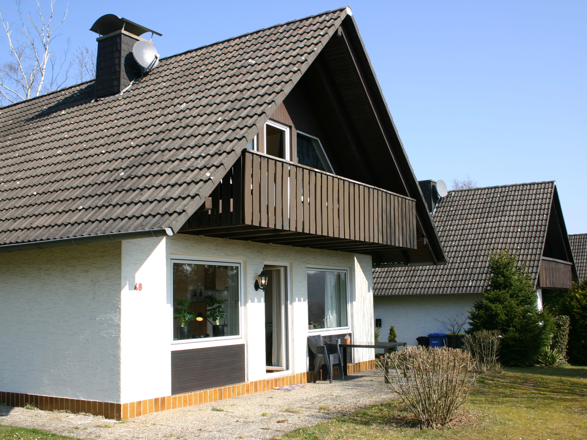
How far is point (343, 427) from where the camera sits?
755 centimetres

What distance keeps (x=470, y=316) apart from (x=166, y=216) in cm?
1366

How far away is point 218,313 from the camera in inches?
411

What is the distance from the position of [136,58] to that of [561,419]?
10471 millimetres

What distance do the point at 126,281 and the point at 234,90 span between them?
12.5ft

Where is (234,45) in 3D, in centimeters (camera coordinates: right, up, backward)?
(-122, 360, -1245)

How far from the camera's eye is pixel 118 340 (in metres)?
8.27

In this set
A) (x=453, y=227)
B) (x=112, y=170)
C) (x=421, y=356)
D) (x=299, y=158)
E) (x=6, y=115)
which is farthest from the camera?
(x=453, y=227)

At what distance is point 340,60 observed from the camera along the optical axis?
1213 cm

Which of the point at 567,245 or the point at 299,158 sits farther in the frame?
the point at 567,245

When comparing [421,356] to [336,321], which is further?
[336,321]

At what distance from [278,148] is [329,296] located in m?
3.89

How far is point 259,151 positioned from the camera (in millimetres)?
11055

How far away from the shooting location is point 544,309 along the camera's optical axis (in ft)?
57.7

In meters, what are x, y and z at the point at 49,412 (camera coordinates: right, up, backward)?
(-3.50, -2.76, -8.66)

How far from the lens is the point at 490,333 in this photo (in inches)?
601

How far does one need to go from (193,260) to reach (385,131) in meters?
5.61

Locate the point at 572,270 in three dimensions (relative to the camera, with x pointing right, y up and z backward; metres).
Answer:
(12.39, -2.26, -26.75)

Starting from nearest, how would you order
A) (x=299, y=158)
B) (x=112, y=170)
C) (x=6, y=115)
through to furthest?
(x=112, y=170), (x=299, y=158), (x=6, y=115)

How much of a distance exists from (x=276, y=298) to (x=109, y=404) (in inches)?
187

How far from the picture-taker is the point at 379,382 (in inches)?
473

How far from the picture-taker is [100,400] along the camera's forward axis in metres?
8.31

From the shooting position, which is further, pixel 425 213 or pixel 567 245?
pixel 567 245
